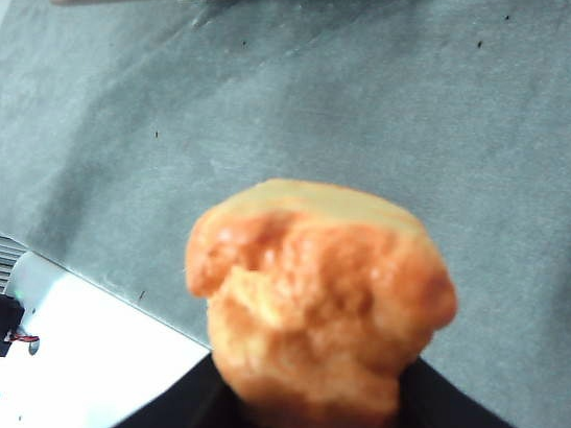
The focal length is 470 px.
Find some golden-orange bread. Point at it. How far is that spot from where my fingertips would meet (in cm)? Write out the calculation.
Where the fingertips would meet: at (311, 336), depth ~ 12.3 cm
Golden-orange bread: at (320, 308), depth ~ 7.7 cm
Forward = object depth - fingertip depth = 7.7 - 12.3 = -4.6 cm
Right of the fingertips ~ 0.1 cm
Down from the fingertips ~ -1.6 cm
Distance = sqrt(forward**2 + right**2 + down**2) = sqrt((-4.6)**2 + 0.1**2 + (-1.6)**2) = 4.9 cm
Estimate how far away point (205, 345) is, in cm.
36.9
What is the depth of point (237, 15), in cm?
44.6
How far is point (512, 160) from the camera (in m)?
0.28
